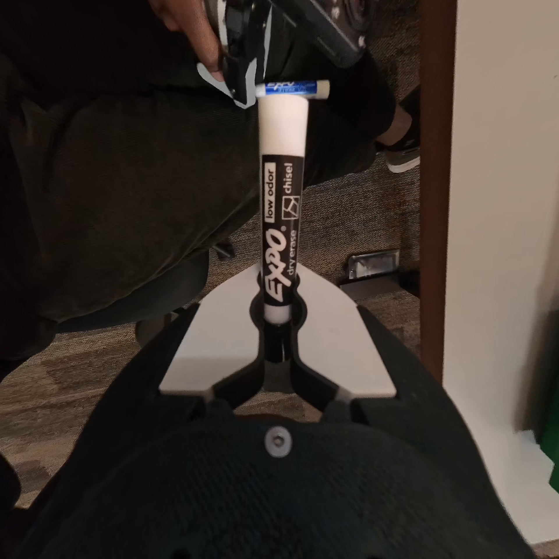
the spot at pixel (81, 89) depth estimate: 19.6 centimetres.
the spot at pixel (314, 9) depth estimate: 14.4 centimetres.
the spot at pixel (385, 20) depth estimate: 70.0 centimetres.
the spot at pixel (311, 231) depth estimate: 87.4 centimetres.
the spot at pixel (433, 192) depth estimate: 17.4 centimetres.
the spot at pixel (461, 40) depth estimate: 13.5 centimetres.
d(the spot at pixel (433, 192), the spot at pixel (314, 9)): 14.1 centimetres.
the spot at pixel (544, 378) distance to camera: 21.9 centimetres.
